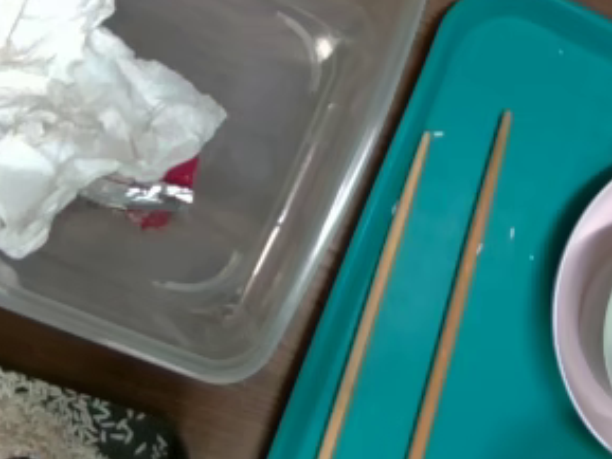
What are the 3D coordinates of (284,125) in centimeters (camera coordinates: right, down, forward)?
(-1.0, -5.2, 35.2)

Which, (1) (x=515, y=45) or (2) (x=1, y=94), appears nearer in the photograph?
(2) (x=1, y=94)

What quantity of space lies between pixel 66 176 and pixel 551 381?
0.262 m

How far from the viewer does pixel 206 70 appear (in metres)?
0.348

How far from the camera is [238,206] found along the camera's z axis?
34.7cm

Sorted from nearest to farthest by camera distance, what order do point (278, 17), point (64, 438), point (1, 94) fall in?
1. point (1, 94)
2. point (64, 438)
3. point (278, 17)

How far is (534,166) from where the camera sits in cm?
36.6

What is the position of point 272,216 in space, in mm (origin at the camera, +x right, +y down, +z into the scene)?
(-16, -6, 349)

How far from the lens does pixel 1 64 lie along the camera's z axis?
28.9 centimetres

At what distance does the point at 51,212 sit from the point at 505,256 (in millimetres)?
221

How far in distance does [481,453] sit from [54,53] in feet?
0.918

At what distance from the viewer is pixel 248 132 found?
1.146 feet

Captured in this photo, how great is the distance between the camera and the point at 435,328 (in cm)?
35.5

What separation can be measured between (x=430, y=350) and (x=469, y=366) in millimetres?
23

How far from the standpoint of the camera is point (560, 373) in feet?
1.185

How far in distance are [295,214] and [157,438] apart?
126 millimetres

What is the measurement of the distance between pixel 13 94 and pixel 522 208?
0.247 metres

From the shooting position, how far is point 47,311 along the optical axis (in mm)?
286

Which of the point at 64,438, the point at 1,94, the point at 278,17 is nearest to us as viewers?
the point at 1,94

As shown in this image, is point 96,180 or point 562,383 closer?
point 96,180

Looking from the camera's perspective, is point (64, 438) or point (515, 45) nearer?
point (64, 438)

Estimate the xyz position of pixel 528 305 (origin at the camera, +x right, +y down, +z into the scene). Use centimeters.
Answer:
(12.1, 4.1, 36.1)

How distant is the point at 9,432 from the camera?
1.069 ft
